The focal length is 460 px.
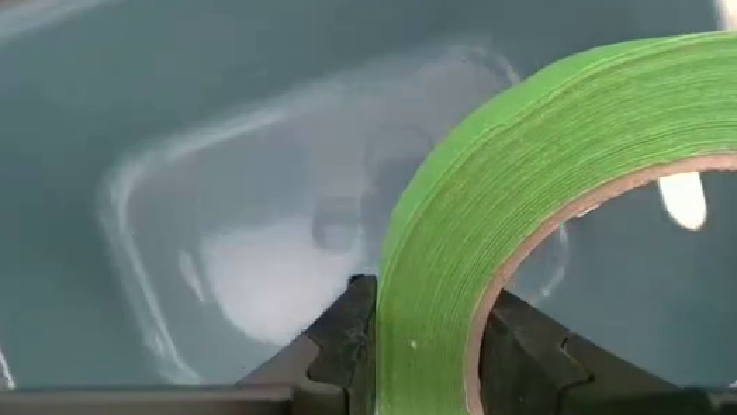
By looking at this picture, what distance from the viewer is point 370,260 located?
0.803ft

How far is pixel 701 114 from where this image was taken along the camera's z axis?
7.0 cm

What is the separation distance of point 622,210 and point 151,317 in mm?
262

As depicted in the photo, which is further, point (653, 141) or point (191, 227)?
point (191, 227)

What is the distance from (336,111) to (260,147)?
0.146 ft

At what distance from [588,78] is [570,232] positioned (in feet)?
0.612

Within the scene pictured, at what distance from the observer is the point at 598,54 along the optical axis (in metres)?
0.077

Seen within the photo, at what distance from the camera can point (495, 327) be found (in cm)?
8.2

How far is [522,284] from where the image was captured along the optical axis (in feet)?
0.790

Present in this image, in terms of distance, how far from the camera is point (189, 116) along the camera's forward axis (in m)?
0.236

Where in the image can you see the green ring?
[431,321]

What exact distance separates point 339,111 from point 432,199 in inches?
6.87

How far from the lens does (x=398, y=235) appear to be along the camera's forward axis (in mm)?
80

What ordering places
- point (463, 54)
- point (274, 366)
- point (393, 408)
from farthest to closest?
point (463, 54) → point (393, 408) → point (274, 366)

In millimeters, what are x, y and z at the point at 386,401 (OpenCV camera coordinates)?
(3, 37, 86)

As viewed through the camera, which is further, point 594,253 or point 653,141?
point 594,253

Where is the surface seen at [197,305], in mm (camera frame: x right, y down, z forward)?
(-95, 55, 254)

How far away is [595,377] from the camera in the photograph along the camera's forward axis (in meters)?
0.059
